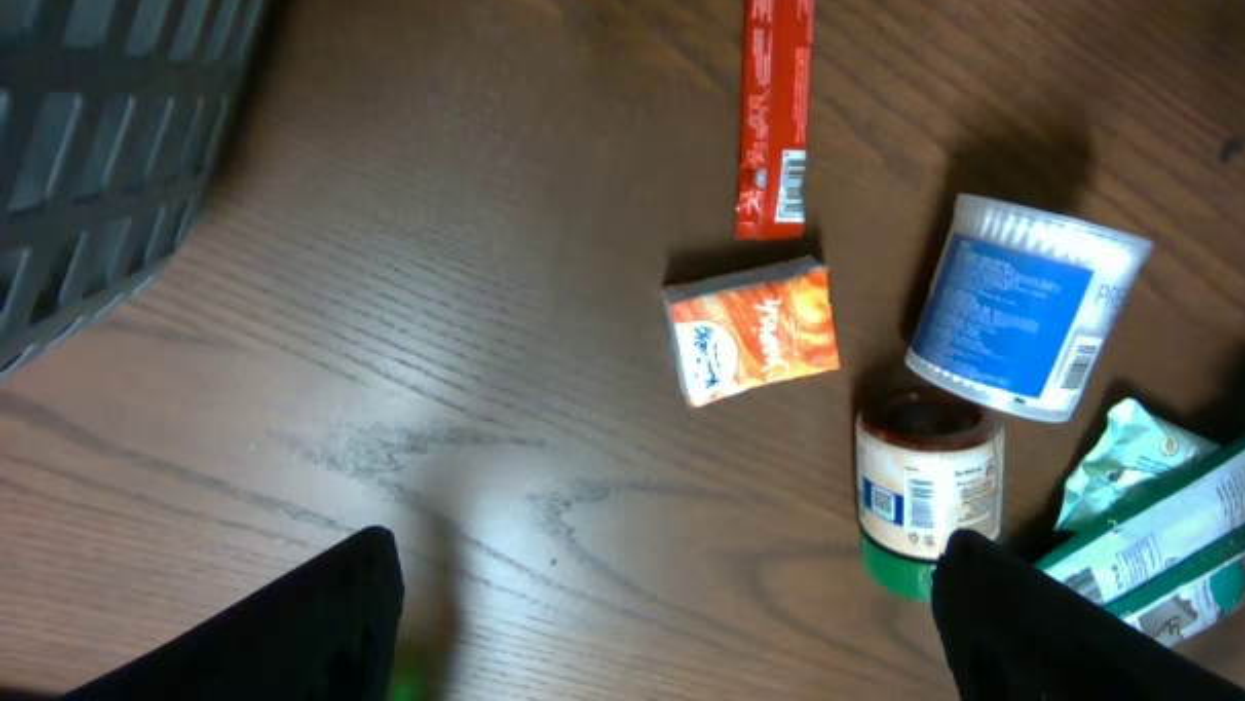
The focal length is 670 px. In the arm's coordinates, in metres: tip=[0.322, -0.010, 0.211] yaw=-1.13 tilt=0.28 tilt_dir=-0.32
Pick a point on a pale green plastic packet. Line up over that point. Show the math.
Pale green plastic packet: at (1143, 447)
Where the gripper would land: (566, 284)
Gap right in the image ≈ 0.309 m
Gap up in the image ≈ -0.095 m
Image right, in the arm's axes = (cos(yaw), sin(yaw)) = (cos(-1.13), sin(-1.13)) = (0.427, -0.904)
Image up, in the arm's axes = (-sin(yaw), cos(yaw)) = (0.904, 0.427)
Move = gap right · image right + gap up · image up = 0.309 · (0.427, -0.904) + (-0.095) · (0.904, 0.427) = (0.046, -0.320) m
Goal = tip + move = (0.322, -0.010) + (0.046, -0.320) = (0.368, -0.330) m
Distance to move = √(0.046² + (-0.320)²) = 0.323 m
Lined up before moving (within 0.02 m)? 0.323 ≥ 0.02, so no
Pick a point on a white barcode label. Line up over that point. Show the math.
White barcode label: at (791, 157)
Where the gripper would land: (566, 284)
Gap right in the image ≈ 0.100 m
Gap up in the image ≈ 0.057 m
Image right, in the arm's axes = (cos(yaw), sin(yaw)) = (cos(-1.13), sin(-1.13)) = (0.427, -0.904)
Image up, in the arm's axes = (-sin(yaw), cos(yaw)) = (0.904, 0.427)
Move = gap right · image right + gap up · image up = 0.100 · (0.427, -0.904) + 0.057 · (0.904, 0.427) = (0.094, -0.066) m
Goal = tip + move = (0.322, -0.010) + (0.094, -0.066) = (0.416, -0.076) m
Distance to move = √(0.094² + (-0.066)²) = 0.115 m
Lined up before moving (within 0.02 m)? 0.115 ≥ 0.02, so no
